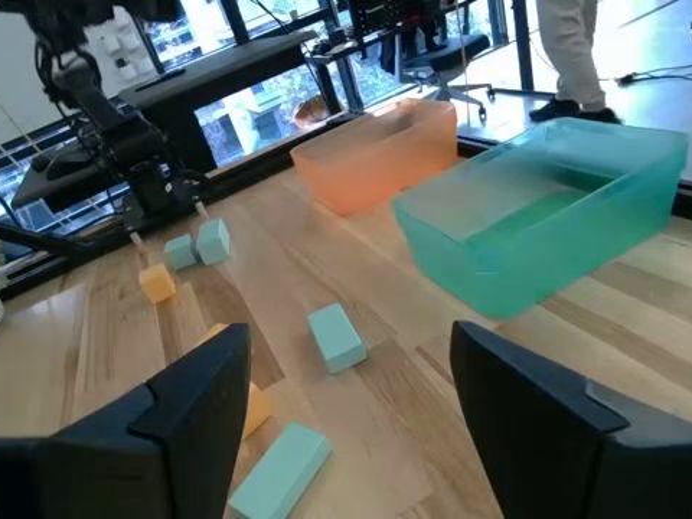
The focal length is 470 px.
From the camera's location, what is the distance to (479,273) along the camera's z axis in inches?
12.48

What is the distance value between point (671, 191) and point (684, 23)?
160.76 inches

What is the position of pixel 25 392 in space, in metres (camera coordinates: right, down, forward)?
(-0.315, 0.131, 0.434)

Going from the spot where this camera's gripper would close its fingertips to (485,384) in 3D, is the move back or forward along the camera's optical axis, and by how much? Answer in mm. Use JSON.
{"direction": "back", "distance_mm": 20}

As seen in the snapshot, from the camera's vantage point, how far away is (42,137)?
285.1 cm

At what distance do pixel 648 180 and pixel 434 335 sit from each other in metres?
0.180

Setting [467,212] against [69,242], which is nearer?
[467,212]

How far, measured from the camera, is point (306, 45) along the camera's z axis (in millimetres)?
1125

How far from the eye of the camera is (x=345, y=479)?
0.270 metres

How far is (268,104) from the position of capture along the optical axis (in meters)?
3.077

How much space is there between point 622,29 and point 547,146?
4.128 metres

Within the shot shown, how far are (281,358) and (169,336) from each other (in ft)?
0.466

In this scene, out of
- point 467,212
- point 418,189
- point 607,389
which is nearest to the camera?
point 607,389

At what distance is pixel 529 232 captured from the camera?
0.304 m

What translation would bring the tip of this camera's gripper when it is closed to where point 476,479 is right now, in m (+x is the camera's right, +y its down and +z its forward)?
(0.066, 0.097, 0.141)

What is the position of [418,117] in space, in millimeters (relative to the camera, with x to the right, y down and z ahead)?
(97, -191, 638)

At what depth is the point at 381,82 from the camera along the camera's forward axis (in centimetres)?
332.9

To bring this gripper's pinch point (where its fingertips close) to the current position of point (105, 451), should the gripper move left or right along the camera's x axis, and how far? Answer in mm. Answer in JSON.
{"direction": "left", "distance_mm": 27}

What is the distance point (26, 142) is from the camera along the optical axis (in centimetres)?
282.3

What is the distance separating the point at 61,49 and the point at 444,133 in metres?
0.477

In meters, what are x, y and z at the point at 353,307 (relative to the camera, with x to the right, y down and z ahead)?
(0.006, 0.041, 0.404)

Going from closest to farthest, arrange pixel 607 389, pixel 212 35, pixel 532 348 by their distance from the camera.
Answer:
1. pixel 607 389
2. pixel 532 348
3. pixel 212 35

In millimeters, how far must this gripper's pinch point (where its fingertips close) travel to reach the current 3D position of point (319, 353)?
265

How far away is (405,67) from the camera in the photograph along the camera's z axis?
3219mm

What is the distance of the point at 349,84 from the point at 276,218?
2.500 metres

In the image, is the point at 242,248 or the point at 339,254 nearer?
the point at 339,254

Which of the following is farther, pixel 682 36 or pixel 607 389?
pixel 682 36
